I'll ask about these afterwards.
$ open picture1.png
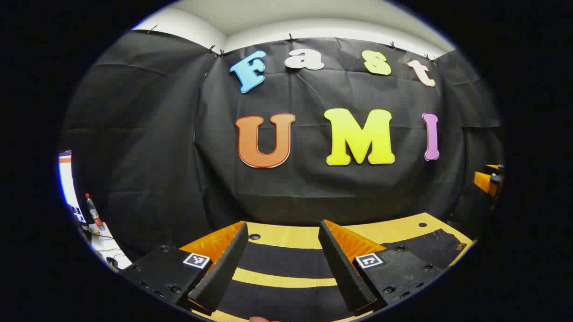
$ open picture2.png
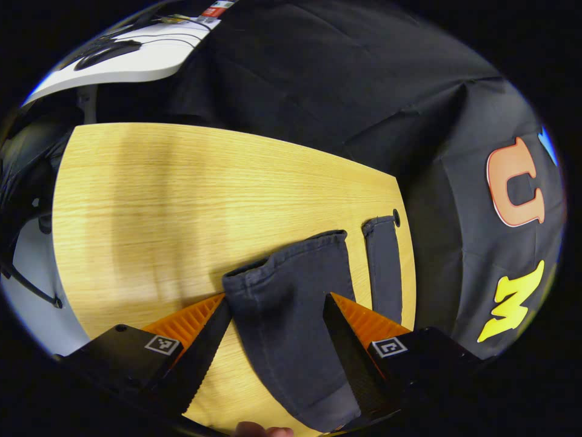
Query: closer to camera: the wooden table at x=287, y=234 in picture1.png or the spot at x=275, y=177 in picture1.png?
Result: The wooden table at x=287, y=234 in picture1.png sits closer.
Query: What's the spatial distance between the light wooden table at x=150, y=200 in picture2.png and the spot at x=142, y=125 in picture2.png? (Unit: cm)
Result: It's about 8.2 cm.
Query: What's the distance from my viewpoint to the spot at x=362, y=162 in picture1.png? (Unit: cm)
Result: Roughly 62.0 cm.
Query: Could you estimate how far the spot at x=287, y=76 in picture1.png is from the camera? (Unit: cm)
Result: Estimated at 72.0 cm.
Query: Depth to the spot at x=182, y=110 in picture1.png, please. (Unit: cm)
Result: It's 64.5 cm away.
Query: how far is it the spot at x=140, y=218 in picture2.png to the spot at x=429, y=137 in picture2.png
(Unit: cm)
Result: Best guess: 75.5 cm.
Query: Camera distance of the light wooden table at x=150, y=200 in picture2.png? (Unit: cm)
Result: That's 11.4 cm.
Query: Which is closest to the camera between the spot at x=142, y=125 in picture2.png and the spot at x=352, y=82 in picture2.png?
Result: It looks like the spot at x=142, y=125 in picture2.png is nearer.
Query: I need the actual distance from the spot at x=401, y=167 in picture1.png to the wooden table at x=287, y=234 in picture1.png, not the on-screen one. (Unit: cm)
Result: That's roughly 63.6 cm.
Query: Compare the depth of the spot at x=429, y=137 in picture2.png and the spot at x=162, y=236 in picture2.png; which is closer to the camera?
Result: The nearer one is the spot at x=162, y=236 in picture2.png.
